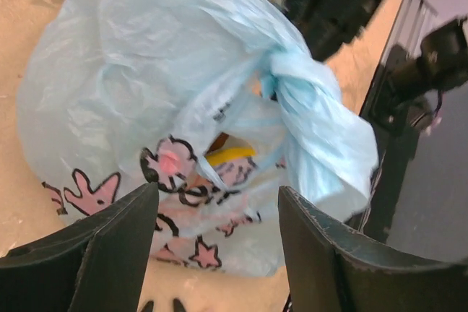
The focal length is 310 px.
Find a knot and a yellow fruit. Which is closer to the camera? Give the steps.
Knot: pixel (299, 81), depth ≈ 18.7 cm
Yellow fruit: pixel (229, 154), depth ≈ 24.8 cm
Depths: 18.7 < 24.8
Closer to the camera: knot
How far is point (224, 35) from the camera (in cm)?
20.1
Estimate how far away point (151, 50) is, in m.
0.206
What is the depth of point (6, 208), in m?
0.275
